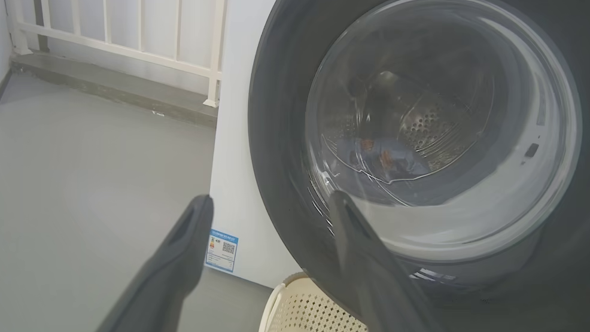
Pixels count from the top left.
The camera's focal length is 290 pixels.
depth of the surface at (257,145)
47.3 cm
Camera-to-surface at (200,2) range?
122.9 cm
please estimate depth for the surface at (189,42)
132.1 cm
How much farther away does the surface at (169,78) sit than the surface at (311,317)?
88.3 cm
